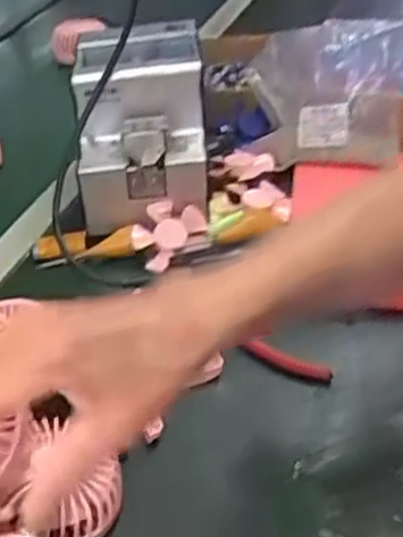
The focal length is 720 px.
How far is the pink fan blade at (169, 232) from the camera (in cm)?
68.8
